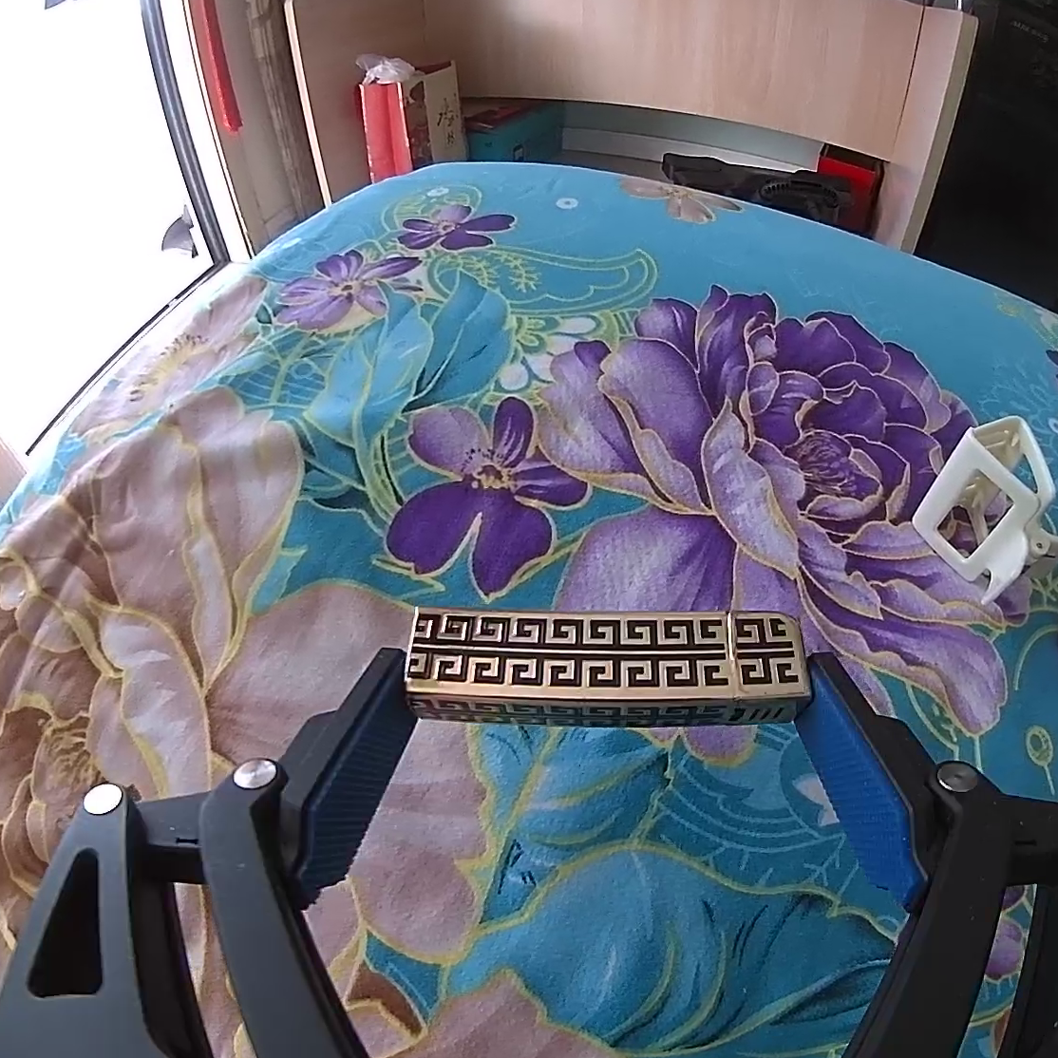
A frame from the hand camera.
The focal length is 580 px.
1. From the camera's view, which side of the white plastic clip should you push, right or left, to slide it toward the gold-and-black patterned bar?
right
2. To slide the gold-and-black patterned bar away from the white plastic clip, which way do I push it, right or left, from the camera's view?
left
